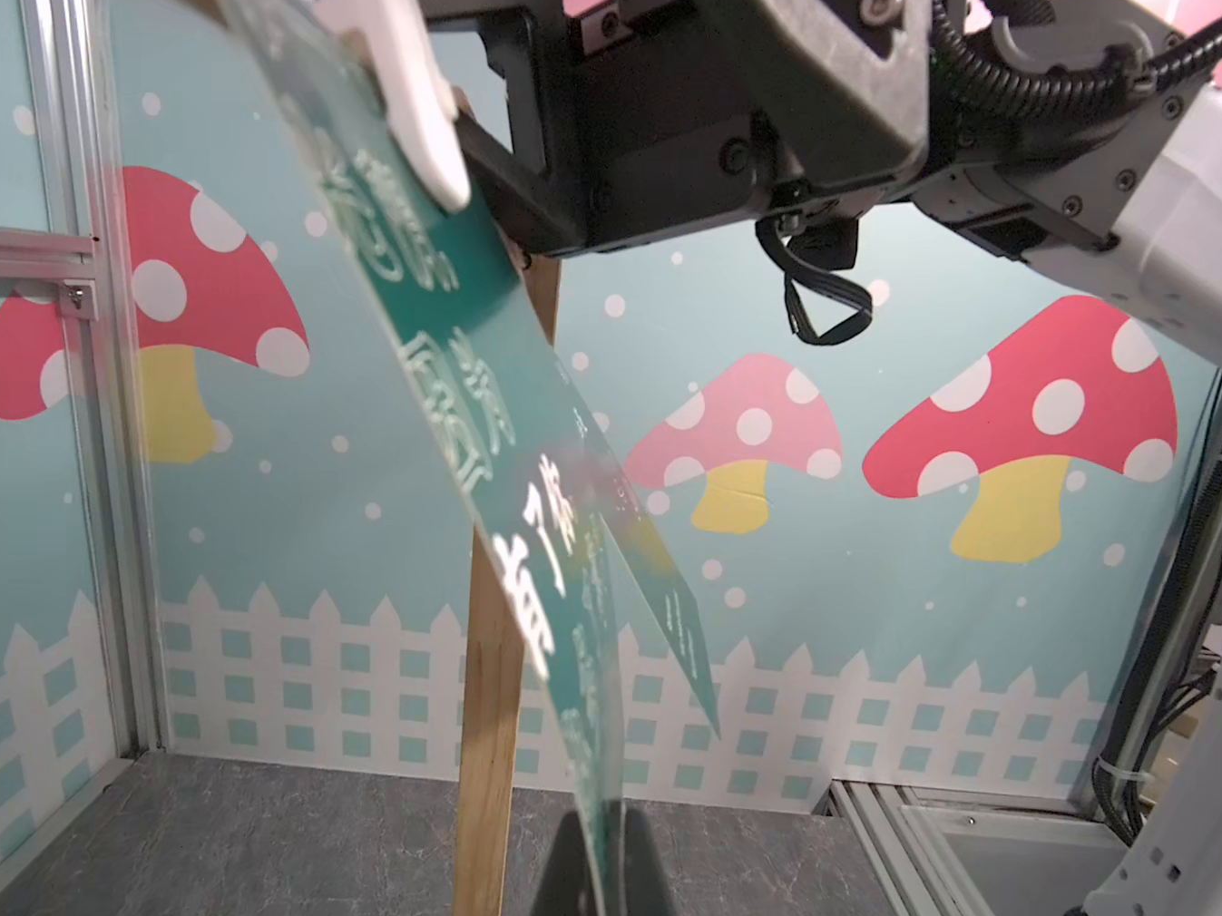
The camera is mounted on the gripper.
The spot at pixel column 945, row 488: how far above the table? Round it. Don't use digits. thirty-two centimetres
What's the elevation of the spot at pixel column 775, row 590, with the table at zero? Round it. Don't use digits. twenty centimetres
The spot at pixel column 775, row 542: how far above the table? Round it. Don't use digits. twenty-five centimetres
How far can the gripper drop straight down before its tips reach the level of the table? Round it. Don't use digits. thirty-six centimetres
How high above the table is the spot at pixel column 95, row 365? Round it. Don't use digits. thirty-four centimetres
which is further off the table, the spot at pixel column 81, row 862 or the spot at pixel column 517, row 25 the spot at pixel column 517, row 25
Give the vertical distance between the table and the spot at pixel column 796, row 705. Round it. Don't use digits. eight centimetres
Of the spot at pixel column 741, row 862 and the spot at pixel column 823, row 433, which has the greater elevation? the spot at pixel column 823, row 433
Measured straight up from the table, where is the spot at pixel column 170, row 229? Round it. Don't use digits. forty-five centimetres
